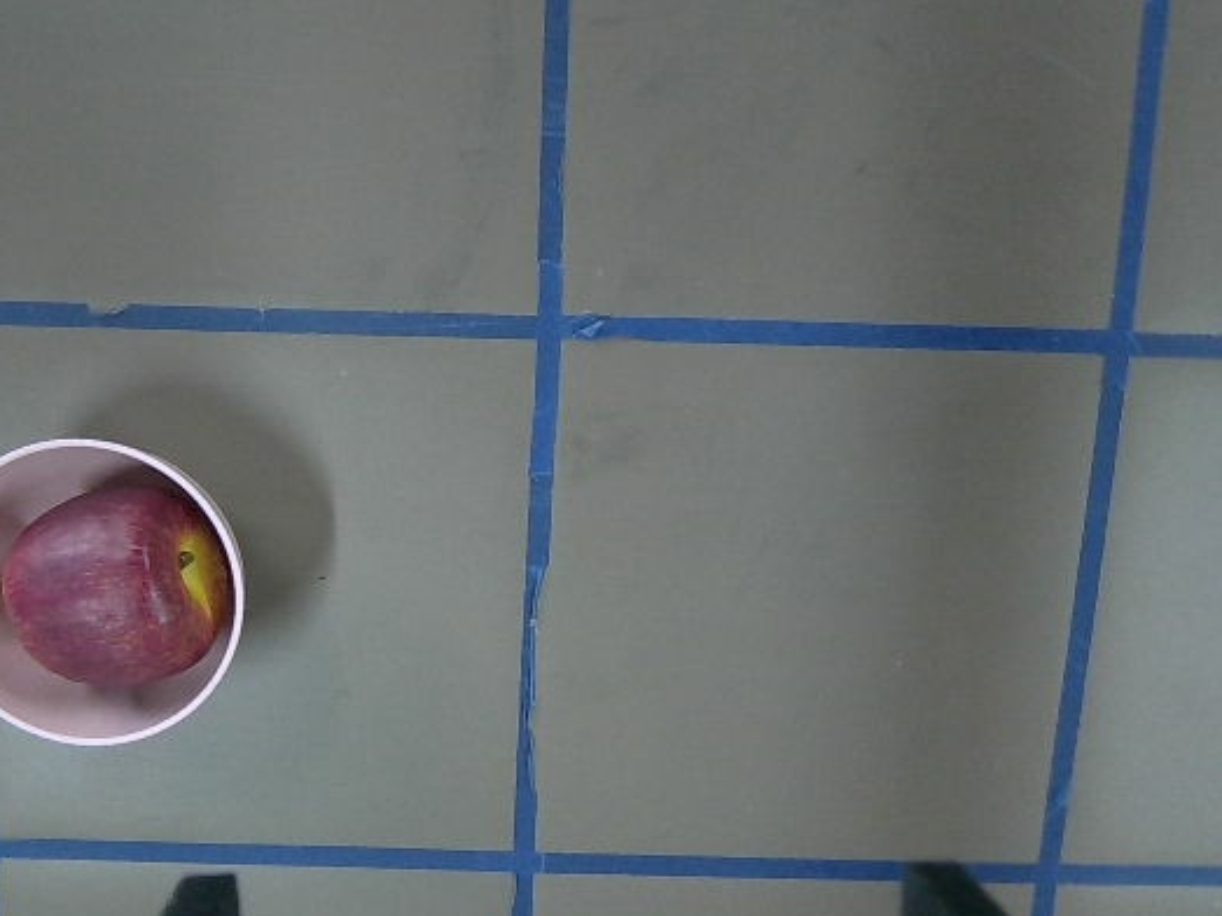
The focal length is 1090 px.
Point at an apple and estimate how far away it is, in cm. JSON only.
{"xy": [117, 576], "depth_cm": 40.6}
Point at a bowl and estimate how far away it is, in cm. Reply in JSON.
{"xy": [40, 475], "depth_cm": 43.5}
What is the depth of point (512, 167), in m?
0.433
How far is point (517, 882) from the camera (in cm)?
49.0
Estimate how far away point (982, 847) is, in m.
0.486
